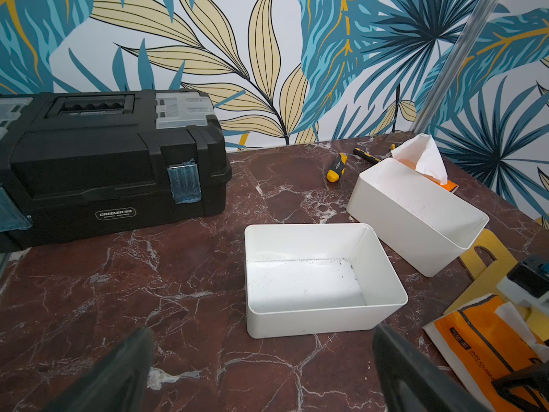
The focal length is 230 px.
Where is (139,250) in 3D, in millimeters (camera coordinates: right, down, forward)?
(-245, 76, 405)

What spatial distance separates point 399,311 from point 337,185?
0.305m

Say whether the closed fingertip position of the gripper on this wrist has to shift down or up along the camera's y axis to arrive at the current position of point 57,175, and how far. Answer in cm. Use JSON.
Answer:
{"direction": "up", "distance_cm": 9.0}

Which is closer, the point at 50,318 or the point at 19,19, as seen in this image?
the point at 50,318

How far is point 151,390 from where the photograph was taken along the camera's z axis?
0.281m

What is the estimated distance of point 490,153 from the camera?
733mm

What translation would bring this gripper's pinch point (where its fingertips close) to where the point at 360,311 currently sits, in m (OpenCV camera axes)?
(0.117, 0.080, 0.215)

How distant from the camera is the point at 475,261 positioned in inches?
19.37

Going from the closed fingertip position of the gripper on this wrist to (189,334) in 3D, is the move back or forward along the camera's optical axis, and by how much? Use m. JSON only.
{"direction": "forward", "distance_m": 0.233}

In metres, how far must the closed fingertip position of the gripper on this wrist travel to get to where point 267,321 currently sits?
0.212

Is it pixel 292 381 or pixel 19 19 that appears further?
pixel 19 19

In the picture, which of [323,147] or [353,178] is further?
[323,147]

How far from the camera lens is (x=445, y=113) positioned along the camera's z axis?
2.725ft

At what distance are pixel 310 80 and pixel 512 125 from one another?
57.3cm

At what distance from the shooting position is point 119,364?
0.235ft

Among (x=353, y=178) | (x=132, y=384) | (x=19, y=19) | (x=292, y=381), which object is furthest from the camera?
(x=353, y=178)

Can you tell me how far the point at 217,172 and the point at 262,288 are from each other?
0.202 meters

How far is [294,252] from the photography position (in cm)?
41.5

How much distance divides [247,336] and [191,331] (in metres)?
0.082

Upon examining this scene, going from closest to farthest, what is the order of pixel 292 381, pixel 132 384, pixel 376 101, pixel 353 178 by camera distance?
pixel 132 384, pixel 292 381, pixel 353 178, pixel 376 101

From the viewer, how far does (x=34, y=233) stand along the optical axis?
1.157 ft

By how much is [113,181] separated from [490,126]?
982mm

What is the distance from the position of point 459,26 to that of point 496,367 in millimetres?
845

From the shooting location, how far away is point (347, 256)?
0.451 m

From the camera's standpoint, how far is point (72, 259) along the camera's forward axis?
0.377m

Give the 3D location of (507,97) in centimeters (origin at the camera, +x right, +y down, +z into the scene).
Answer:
(64.4, -28.3, 67.5)

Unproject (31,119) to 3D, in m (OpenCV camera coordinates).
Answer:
(-0.360, -0.120, 0.321)
